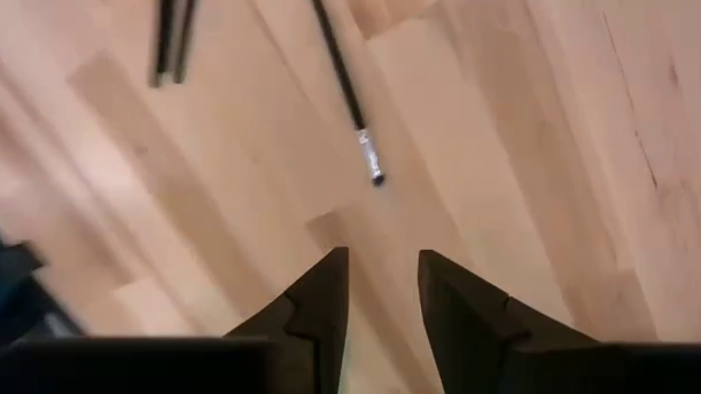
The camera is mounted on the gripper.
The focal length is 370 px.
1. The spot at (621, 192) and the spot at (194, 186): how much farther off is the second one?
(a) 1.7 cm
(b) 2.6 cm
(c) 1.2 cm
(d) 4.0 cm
(d) 4.0 cm
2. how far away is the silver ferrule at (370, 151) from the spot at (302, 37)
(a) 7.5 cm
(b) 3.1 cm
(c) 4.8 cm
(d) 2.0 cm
(a) 7.5 cm
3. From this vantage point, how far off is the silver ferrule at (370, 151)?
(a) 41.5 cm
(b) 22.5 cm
(b) 22.5 cm
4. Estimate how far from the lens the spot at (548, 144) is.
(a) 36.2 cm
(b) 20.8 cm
(b) 20.8 cm
